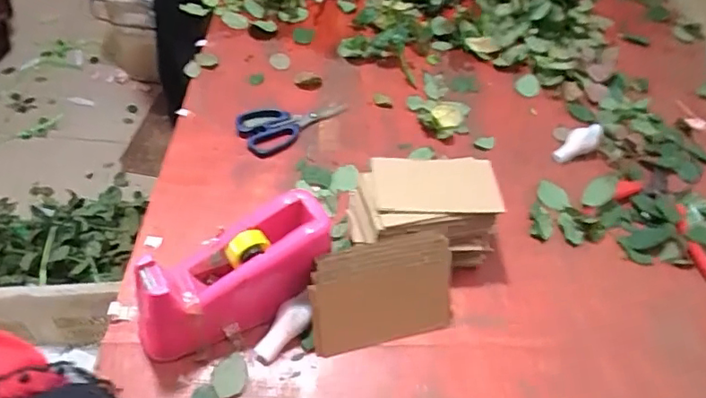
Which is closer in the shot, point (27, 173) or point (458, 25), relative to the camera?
point (458, 25)

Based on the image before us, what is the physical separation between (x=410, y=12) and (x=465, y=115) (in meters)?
0.281

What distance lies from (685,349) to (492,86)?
1.539 ft

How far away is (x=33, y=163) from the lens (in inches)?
67.70

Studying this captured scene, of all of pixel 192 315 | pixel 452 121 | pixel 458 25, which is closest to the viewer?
pixel 192 315

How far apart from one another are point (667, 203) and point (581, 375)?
0.291 meters

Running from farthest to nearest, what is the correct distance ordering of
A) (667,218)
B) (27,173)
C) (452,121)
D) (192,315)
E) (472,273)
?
(27,173), (452,121), (667,218), (472,273), (192,315)

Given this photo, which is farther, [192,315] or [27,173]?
[27,173]

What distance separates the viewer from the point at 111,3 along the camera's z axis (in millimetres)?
1708

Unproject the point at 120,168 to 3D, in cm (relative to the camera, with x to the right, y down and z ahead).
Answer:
(-74.1, -9.9, 174.1)

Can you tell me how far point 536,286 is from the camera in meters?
0.629

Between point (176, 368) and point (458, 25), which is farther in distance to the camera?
point (458, 25)

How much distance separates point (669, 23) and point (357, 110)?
67.9cm

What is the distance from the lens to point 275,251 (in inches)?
20.51

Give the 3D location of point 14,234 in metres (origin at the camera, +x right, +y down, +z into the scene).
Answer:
(-0.859, 0.090, 1.387)

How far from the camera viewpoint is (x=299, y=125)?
29.92 inches

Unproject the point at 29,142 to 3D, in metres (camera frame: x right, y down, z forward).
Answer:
(-1.055, -0.182, 1.779)

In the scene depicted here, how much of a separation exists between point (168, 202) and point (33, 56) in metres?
1.740

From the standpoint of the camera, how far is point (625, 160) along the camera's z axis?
0.772 meters

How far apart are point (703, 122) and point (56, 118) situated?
5.906 ft

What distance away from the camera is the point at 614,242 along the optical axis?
2.231 feet

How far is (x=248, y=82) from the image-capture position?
2.724 feet

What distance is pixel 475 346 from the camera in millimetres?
577
